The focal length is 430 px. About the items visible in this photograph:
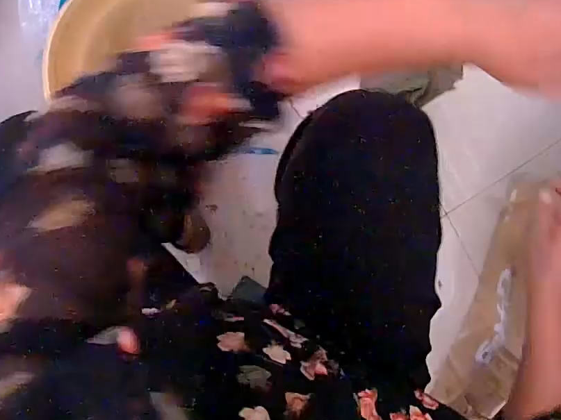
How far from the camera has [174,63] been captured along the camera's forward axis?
200 millimetres

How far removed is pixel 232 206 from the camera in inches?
31.49

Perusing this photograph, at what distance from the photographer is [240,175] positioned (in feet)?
2.67

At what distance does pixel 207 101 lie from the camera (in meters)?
0.21

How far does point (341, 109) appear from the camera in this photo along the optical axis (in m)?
0.35

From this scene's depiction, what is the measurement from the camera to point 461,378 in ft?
2.33

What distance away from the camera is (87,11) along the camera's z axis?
670 mm

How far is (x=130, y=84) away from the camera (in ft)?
0.67

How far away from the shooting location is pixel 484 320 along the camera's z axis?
705 millimetres
